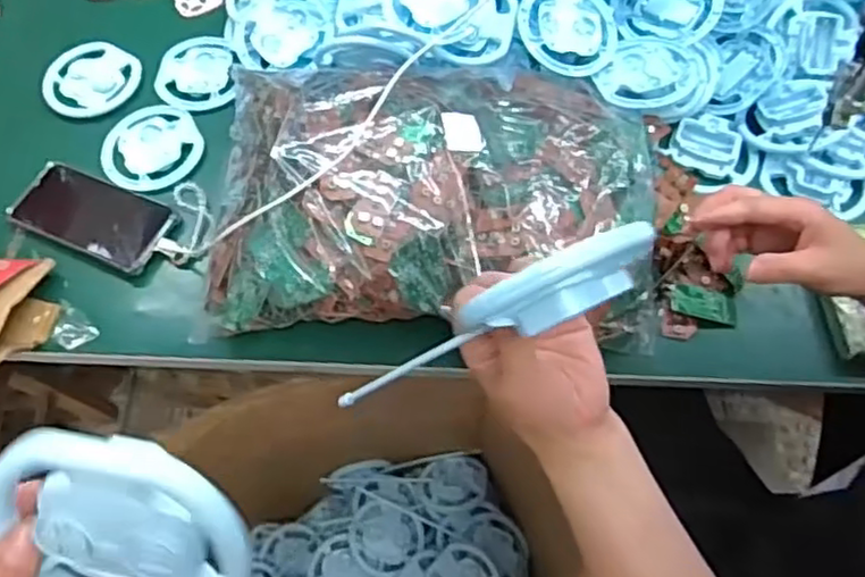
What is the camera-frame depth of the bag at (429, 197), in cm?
67.8
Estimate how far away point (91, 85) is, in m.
0.836
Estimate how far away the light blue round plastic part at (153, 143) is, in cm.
78.2
